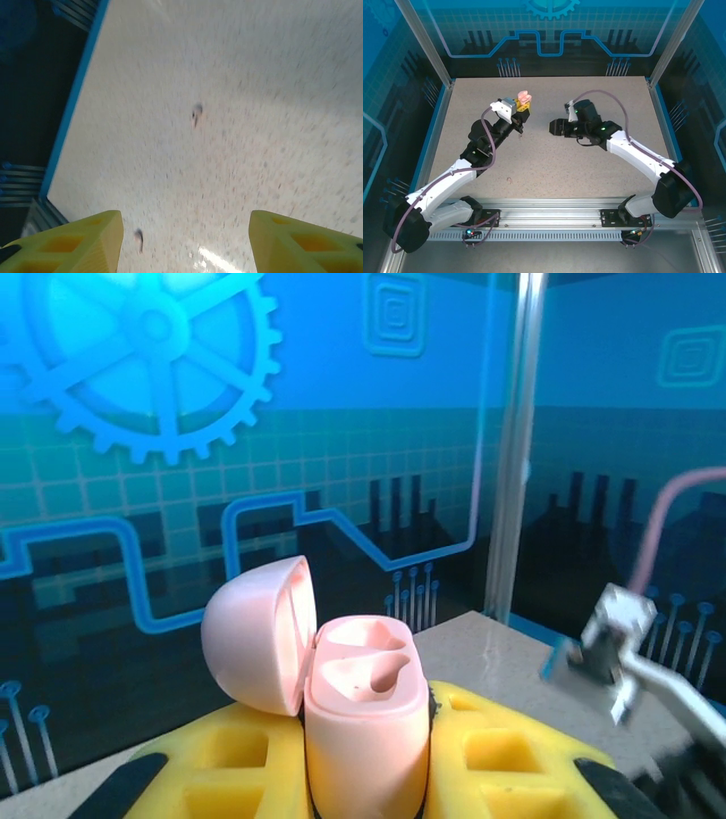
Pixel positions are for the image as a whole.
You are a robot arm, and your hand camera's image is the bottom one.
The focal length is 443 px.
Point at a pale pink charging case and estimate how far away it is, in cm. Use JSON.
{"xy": [363, 728], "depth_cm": 6.1}
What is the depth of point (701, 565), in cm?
63.3
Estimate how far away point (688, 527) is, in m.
0.637
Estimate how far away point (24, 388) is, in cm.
41.3
